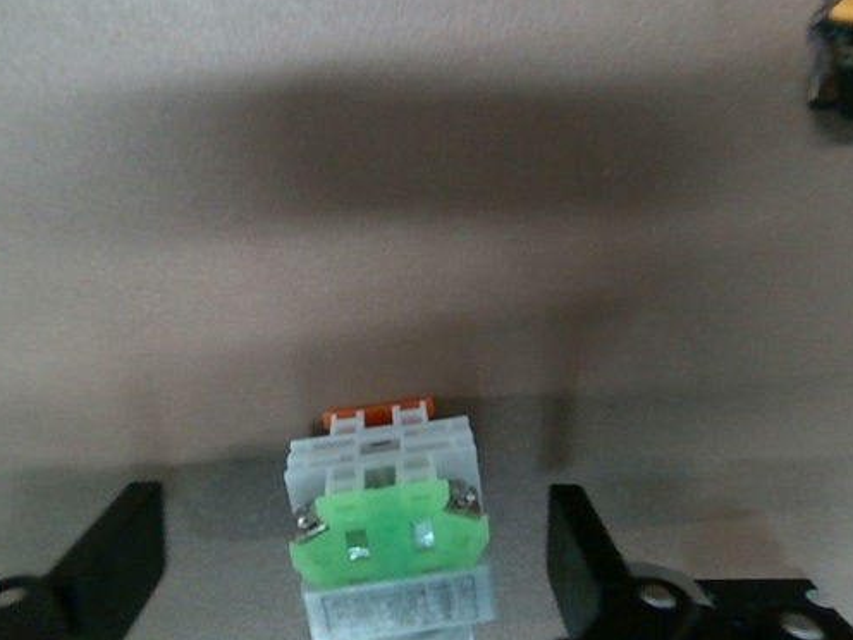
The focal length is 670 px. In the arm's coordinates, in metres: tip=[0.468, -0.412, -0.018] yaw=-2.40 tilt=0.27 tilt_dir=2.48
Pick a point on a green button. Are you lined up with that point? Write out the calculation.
Green button: at (386, 551)
Where the gripper would land: (357, 500)
Gap right in the picture ≈ 0.007 m
Gap up in the picture ≈ 0.015 m, ignoring height (the point only appears below the landing spot because of the viewpoint)
Picture right, in the arm's axes = (cos(yaw), sin(yaw)) = (cos(-2.40), sin(-2.40)) = (-0.737, -0.675)
Picture up, in the arm's axes = (-sin(yaw), cos(yaw)) = (0.675, -0.737)
Move = gap right * picture right + gap up * picture up = 0.007 * (-0.737, -0.675) + 0.015 * (0.675, -0.737) = (0.005, -0.016) m
Target = tip + move = (0.468, -0.412) + (0.005, -0.016) = (0.473, -0.428) m
Distance to move = sqrt(0.005^2 + (-0.016)^2) = 0.017 m
Lined up (within 0.02 m)? 0.017 < 0.02, so yes
